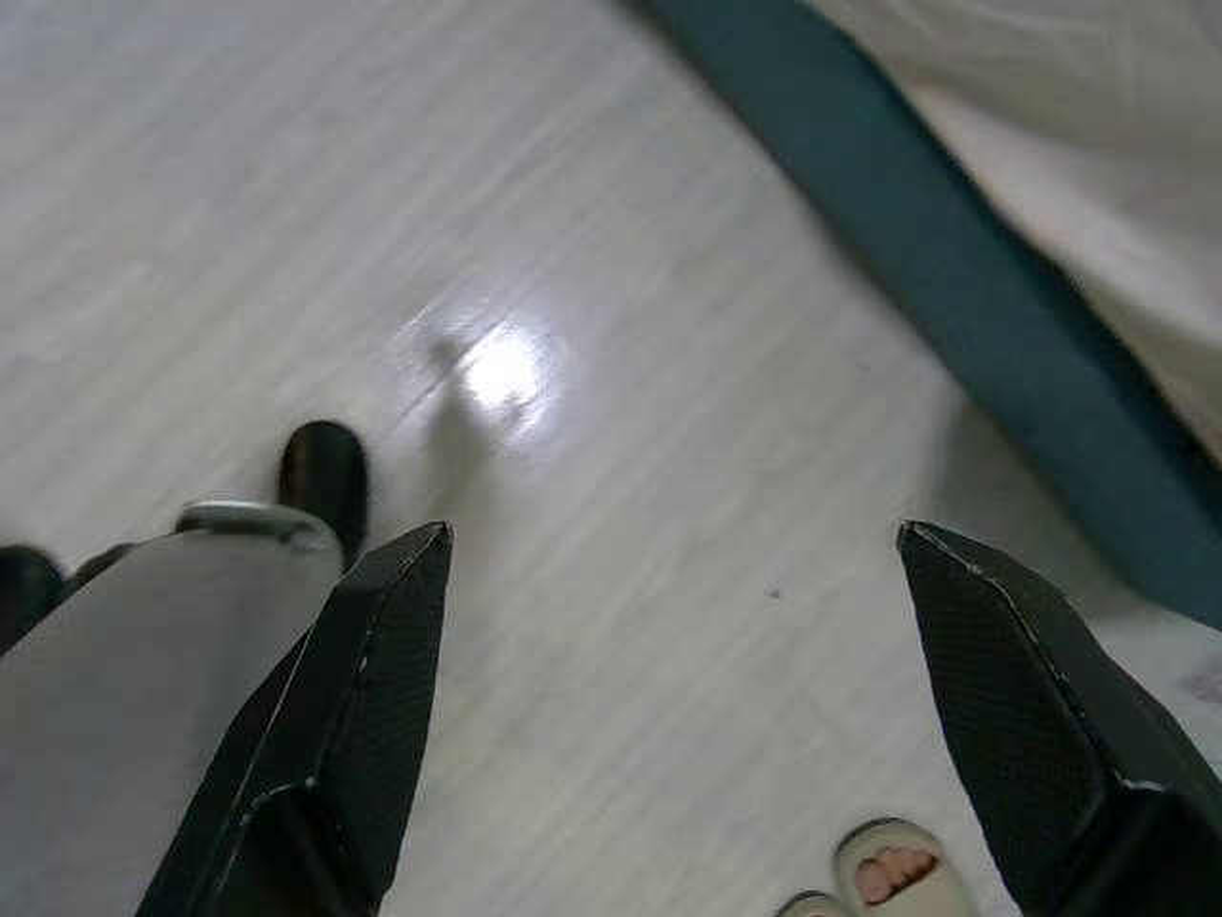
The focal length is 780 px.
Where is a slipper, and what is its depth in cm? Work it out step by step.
Location: (909, 858)
Endpoints: (835, 868), (953, 868)
Apparent size = 953 - 835 = 118 px
True size: about 12.0 cm
Depth = focal length * true size / apparent size = 780 * 12.0 / 118 = 79.3 cm
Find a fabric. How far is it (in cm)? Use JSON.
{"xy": [1135, 113], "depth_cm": 36.4}
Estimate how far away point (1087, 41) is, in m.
0.351
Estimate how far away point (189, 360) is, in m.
0.606
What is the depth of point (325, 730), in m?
0.070
